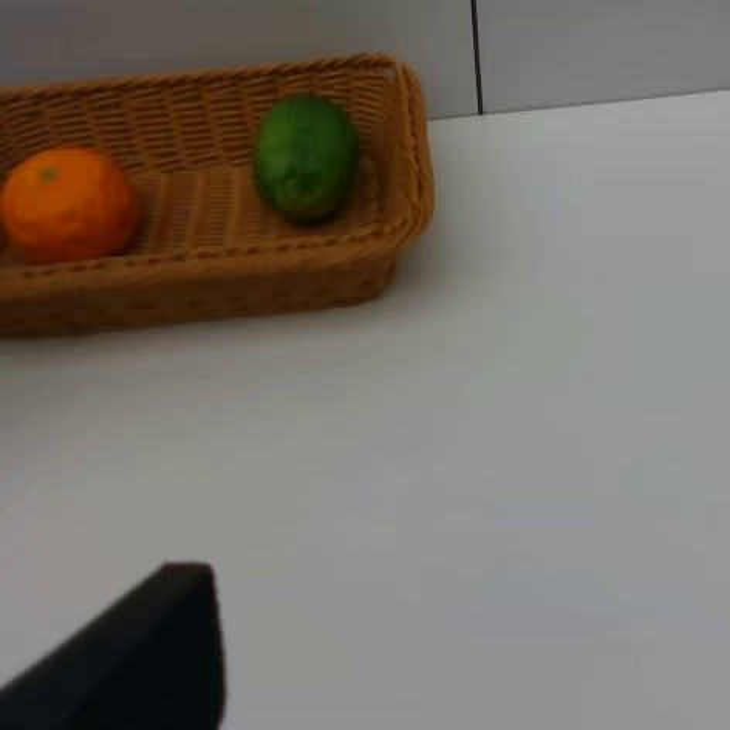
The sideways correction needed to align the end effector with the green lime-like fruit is 0.101 m to the left.
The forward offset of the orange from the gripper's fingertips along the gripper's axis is 0.375 m.
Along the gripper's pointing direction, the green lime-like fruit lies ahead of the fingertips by 0.400 m.
